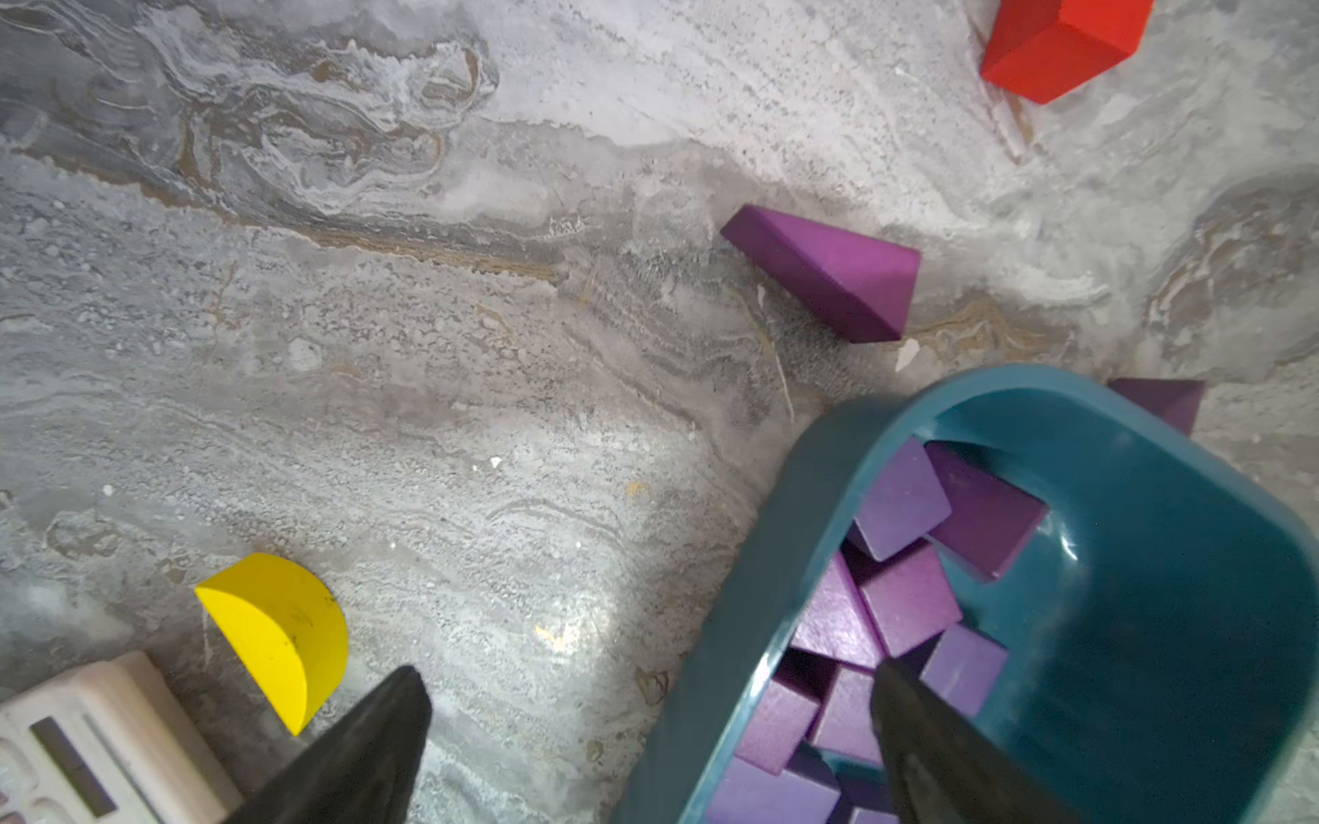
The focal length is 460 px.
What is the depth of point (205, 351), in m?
0.149
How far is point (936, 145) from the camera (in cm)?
16.7
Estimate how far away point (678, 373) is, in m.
0.166
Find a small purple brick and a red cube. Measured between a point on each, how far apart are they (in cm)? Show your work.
Small purple brick: pixel (845, 272), depth ≈ 13.9 cm
Red cube: pixel (1060, 41), depth ≈ 14.3 cm
Offset in the image plane ≈ 9.7 cm
Depth offset = 14.3 - 13.9 = 0.4 cm
Total distance = sqrt(offset in the image plane^2 + depth offset^2) = sqrt(9.7^2 + 0.4^2) = 9.7 cm
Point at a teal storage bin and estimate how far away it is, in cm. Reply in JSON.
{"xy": [1151, 610], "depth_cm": 16.6}
